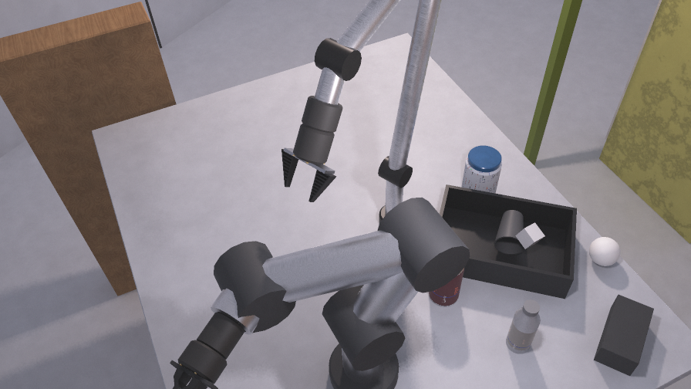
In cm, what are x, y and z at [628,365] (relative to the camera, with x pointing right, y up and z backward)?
(54.8, -33.1, -118.6)

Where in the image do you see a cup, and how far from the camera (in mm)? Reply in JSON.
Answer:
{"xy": [510, 229], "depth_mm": 1373}

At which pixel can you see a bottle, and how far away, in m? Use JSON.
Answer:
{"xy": [524, 327], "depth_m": 1.172}

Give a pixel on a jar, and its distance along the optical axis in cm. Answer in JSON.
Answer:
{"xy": [482, 169], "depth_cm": 141.4}

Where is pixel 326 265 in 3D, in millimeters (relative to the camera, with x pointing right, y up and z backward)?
(-30, -115, -985)

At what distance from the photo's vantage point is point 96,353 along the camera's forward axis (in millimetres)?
2239

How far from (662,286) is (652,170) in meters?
0.488

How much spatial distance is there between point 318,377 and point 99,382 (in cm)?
127.9

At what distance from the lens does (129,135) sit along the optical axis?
67.57 inches

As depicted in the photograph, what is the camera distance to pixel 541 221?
1448 mm

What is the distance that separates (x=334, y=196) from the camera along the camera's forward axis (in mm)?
1543

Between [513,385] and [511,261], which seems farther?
[511,261]

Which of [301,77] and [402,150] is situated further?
[301,77]

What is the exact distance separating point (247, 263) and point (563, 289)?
2.282ft

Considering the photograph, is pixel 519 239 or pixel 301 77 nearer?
pixel 519 239

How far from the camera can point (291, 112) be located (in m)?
1.759

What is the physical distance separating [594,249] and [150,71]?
1291mm

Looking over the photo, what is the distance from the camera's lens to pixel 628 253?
245.3cm

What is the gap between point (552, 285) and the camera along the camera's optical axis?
130.3cm

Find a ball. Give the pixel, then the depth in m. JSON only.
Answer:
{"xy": [605, 251], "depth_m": 1.336}

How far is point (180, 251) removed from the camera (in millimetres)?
1445
